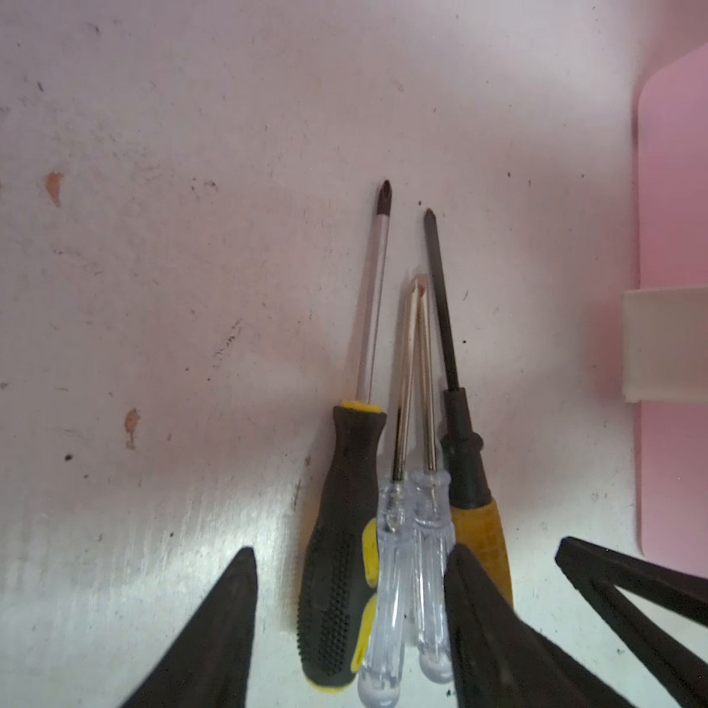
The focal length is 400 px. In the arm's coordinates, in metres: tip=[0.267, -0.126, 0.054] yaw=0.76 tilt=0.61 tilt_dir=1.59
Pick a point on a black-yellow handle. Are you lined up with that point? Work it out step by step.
Black-yellow handle: pixel (334, 553)
Going straight down, the gripper lands at: (286, 502)
Offset right in the picture ≈ 0.009 m
Offset up in the picture ≈ -0.010 m
Picture right, in the arm's axes = (cos(yaw), sin(yaw)) = (cos(0.76), sin(0.76)) = (0.725, 0.689)
Picture up, in the arm's axes = (-sin(yaw), cos(yaw)) = (-0.689, 0.725)
Move = offset right × picture right + offset up × picture up = 0.009 × (0.725, 0.689) + (-0.010) × (-0.689, 0.725) = (0.013, -0.001) m
New position = tip + move = (0.267, -0.126) + (0.013, -0.001) = (0.280, -0.127) m
Distance to move = √(0.013² + (-0.001)²) = 0.013 m
Lined up (within 0.02 m)? 0.013 < 0.02, so yes
